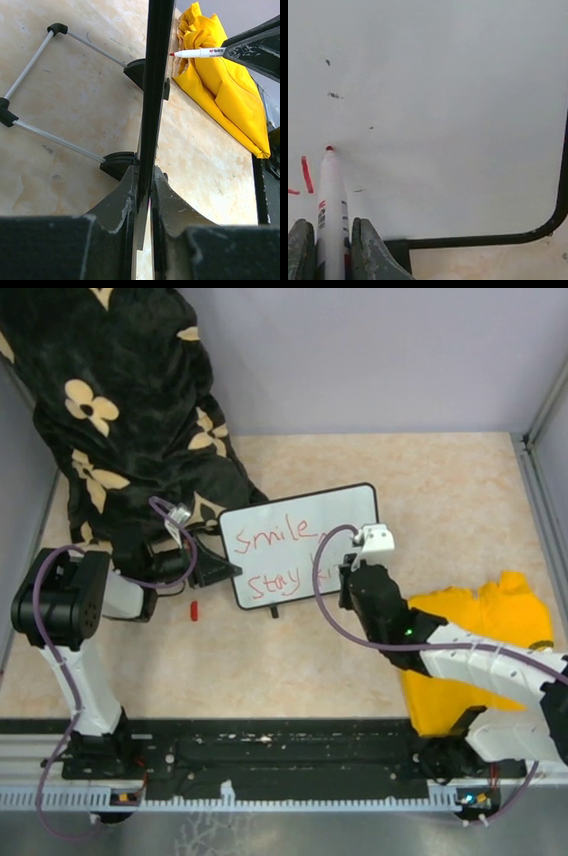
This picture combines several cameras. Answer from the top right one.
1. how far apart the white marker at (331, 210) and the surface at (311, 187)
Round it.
Roughly 0.07 m.
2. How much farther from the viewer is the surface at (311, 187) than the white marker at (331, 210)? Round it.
Roughly 0.07 m.
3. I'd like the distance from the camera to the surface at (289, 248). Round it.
Roughly 0.11 m.
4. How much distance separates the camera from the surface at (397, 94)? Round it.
Roughly 0.20 m.
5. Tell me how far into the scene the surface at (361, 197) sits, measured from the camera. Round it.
Roughly 0.22 m.
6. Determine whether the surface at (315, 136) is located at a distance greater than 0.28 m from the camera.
No.
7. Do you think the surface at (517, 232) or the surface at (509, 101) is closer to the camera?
The surface at (509, 101).
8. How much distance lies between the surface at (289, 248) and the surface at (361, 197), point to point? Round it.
Roughly 0.11 m.
